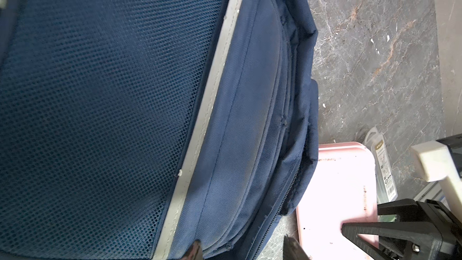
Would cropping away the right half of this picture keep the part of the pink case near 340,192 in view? no
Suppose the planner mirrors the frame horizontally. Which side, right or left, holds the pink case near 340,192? left
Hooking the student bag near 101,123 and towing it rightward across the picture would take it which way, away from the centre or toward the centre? toward the centre
